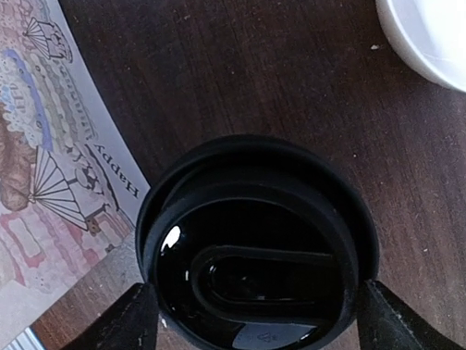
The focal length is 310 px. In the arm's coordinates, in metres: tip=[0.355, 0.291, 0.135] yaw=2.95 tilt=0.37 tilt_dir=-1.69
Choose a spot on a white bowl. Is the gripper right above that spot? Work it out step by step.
White bowl: pixel (459, 7)
Spot straight below the gripper: (259, 302)
Error right in the picture ≈ 0.142 m
Error up in the picture ≈ 0.135 m
Picture right, in the arm's axes = (cos(yaw), sin(yaw)) = (cos(2.95), sin(2.95)) = (-0.982, 0.190)
Picture up, in the arm's axes = (-sin(yaw), cos(yaw)) = (-0.190, -0.982)
Move = error right · picture right + error up · picture up = 0.142 · (-0.982, 0.190) + 0.135 · (-0.190, -0.982) = (-0.165, -0.106) m
Goal = tip + move = (0.355, 0.291) + (-0.165, -0.106) = (0.190, 0.185) m
Length of the move = √((-0.165)² + (-0.106)²) = 0.196 m
Lined up (within 0.02 m)? 0.196 ≥ 0.02, so no
